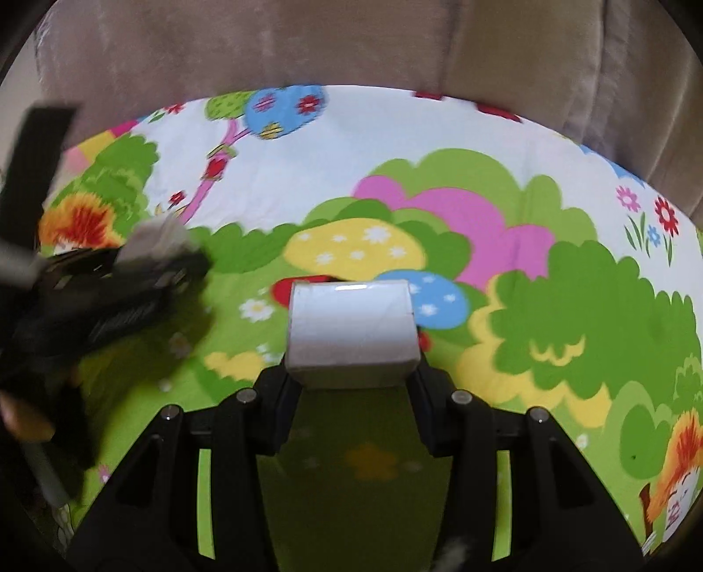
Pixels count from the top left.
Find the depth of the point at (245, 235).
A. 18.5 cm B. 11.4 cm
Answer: A
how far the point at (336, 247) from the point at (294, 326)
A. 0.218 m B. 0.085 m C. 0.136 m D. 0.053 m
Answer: B
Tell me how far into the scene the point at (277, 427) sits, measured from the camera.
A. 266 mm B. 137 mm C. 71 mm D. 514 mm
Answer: C
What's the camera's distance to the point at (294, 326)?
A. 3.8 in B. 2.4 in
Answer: A
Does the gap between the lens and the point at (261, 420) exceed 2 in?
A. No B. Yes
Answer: B
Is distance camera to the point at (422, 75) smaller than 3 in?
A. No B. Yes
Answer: A
